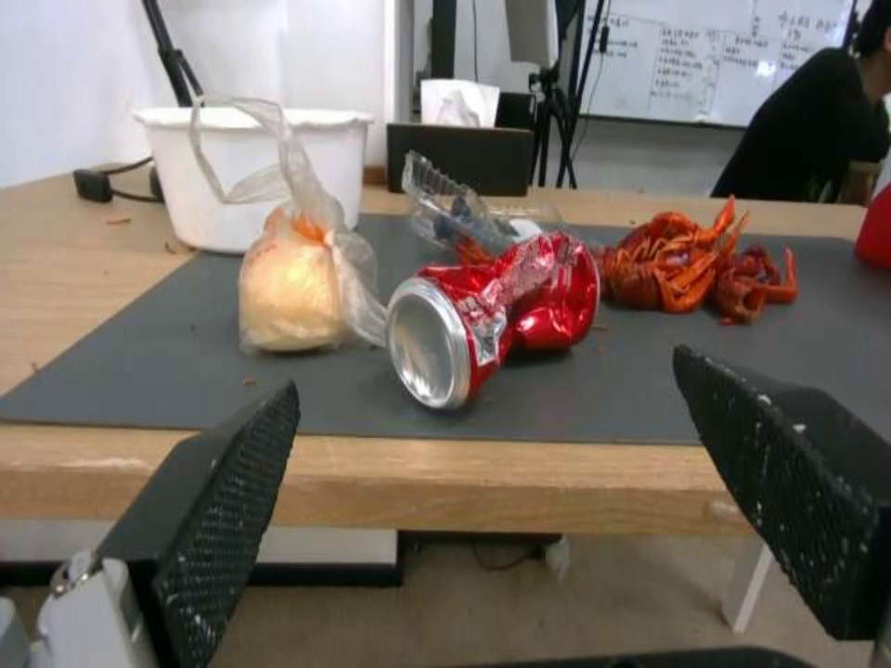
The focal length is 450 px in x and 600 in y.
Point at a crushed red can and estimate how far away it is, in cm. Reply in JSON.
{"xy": [456, 318], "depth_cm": 21.5}
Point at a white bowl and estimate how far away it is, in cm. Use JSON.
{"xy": [239, 149], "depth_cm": 36.6}
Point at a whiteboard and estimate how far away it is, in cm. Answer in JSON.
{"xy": [688, 61], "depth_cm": 235.6}
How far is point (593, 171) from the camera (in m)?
2.75
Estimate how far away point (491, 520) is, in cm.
21.3
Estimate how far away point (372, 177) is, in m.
0.76
